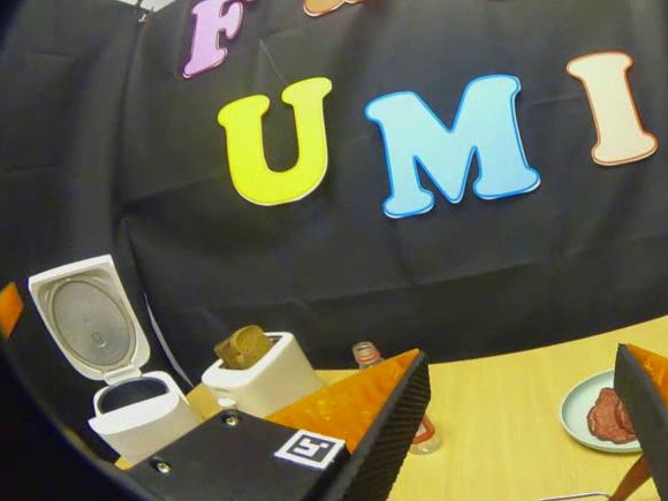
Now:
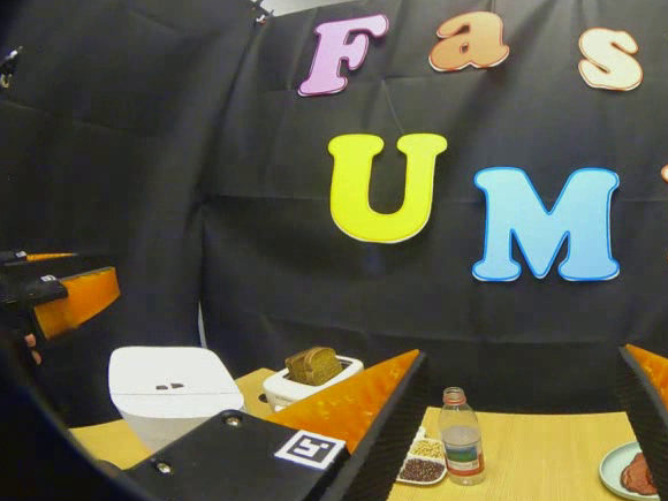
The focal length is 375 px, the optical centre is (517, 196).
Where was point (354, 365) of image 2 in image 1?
[284, 340]
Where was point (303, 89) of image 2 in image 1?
[187, 71]
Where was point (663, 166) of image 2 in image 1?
[567, 62]
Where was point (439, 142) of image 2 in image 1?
[323, 84]
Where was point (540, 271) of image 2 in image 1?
[455, 195]
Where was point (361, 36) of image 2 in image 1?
[235, 4]
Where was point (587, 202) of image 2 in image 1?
[490, 111]
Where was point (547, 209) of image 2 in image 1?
[448, 127]
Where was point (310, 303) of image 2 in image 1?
[242, 284]
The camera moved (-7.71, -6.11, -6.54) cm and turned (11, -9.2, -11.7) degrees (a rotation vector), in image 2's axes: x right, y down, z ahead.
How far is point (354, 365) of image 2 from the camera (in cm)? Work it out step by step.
In image 1: (284, 340)
Lens distortion: too large to triangulate
Depth: about 60.8 cm
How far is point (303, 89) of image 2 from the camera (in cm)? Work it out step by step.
In image 1: (187, 71)
Lens distortion: too large to triangulate
Depth: about 97.7 cm
